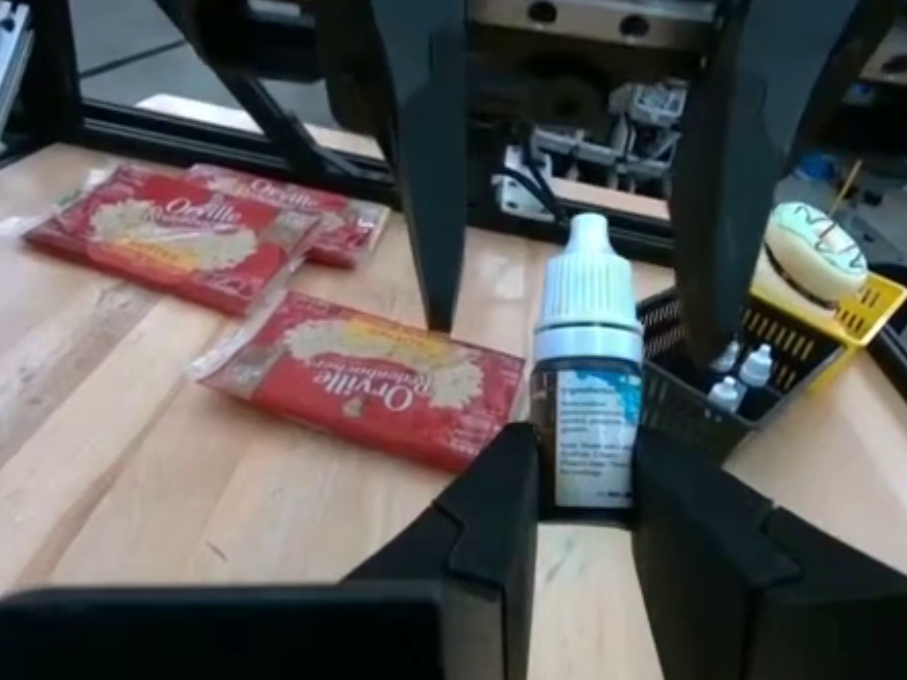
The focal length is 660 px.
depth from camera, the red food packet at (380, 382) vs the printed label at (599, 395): farther
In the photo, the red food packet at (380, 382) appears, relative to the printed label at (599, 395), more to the left.
